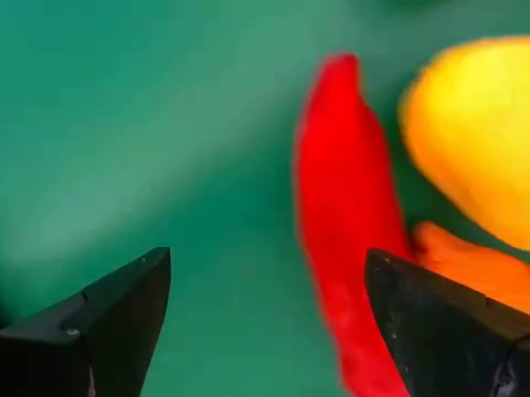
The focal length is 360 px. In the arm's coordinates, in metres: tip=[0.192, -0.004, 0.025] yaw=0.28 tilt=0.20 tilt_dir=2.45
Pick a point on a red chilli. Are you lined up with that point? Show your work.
Red chilli: pixel (343, 248)
Going straight down, the gripper lands at: (260, 225)
Offset right in the image ≈ 0.028 m
Offset up in the image ≈ 0.001 m
Image right, in the arm's axes = (cos(yaw), sin(yaw)) = (cos(0.28), sin(0.28)) = (0.961, 0.276)
Image up, in the arm's axes = (-sin(yaw), cos(yaw)) = (-0.276, 0.961)
Move = offset right × image right + offset up × image up = 0.028 × (0.961, 0.276) + 0.001 × (-0.276, 0.961) = (0.027, 0.009) m
Goal = tip + move = (0.192, -0.004) + (0.027, 0.009) = (0.219, 0.005) m
Distance to move = √(0.027² + 0.009²) = 0.028 m
Lined up (within 0.02 m)? 0.028 ≥ 0.02, so no
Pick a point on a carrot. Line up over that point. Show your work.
Carrot: pixel (486, 275)
Going straight down, the gripper lands at: (260, 225)
Offset right in the image ≈ 0.077 m
Offset up in the image ≈ -0.008 m
Image right, in the arm's axes = (cos(yaw), sin(yaw)) = (cos(0.28), sin(0.28)) = (0.961, 0.276)
Image up, in the arm's axes = (-sin(yaw), cos(yaw)) = (-0.276, 0.961)
Move = offset right × image right + offset up × image up = 0.077 × (0.961, 0.276) + (-0.008) × (-0.276, 0.961) = (0.076, 0.014) m
Goal = tip + move = (0.192, -0.004) + (0.076, 0.014) = (0.268, 0.010) m
Distance to move = √(0.076² + 0.014²) = 0.077 m
Lined up already (within 0.02 m)? 0.077 ≥ 0.02, so no
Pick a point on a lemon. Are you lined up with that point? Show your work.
Lemon: pixel (491, 139)
Going straight down, the gripper lands at: (260, 225)
Offset right in the image ≈ 0.067 m
Offset up in the image ≈ 0.037 m
Image right, in the arm's axes = (cos(yaw), sin(yaw)) = (cos(0.28), sin(0.28)) = (0.961, 0.276)
Image up, in the arm's axes = (-sin(yaw), cos(yaw)) = (-0.276, 0.961)
Move = offset right × image right + offset up × image up = 0.067 × (0.961, 0.276) + 0.037 × (-0.276, 0.961) = (0.054, 0.054) m
Goal = tip + move = (0.192, -0.004) + (0.054, 0.054) = (0.246, 0.050) m
Distance to move = √(0.054² + 0.054²) = 0.076 m
Lined up (within 0.02 m)? 0.076 ≥ 0.02, so no
